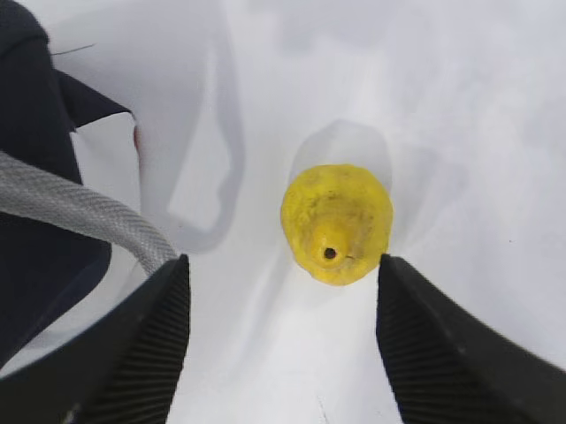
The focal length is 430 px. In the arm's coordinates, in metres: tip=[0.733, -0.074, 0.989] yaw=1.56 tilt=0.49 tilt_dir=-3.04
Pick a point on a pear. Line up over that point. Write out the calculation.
Pear: pixel (336, 223)
Going straight down, the gripper lands at: (290, 254)
Error right in the picture ≈ 0.024 m
Error up in the picture ≈ 0.017 m
Picture right, in the arm's axes = (cos(yaw), sin(yaw)) = (cos(1.56), sin(1.56)) = (0.011, 1.000)
Picture up, in the arm's axes = (-sin(yaw), cos(yaw)) = (-1.000, 0.011)
Move = error right × picture right + error up × picture up = 0.024 × (0.011, 1.000) + 0.017 × (-1.000, 0.011) = (-0.017, 0.024) m
Target = tip + move = (0.733, -0.074) + (-0.017, 0.024) = (0.716, -0.050) m
Distance to move = √((-0.017)² + 0.024²) = 0.029 m
Lined up already (within 0.02 m)? 0.029 ≥ 0.02, so no
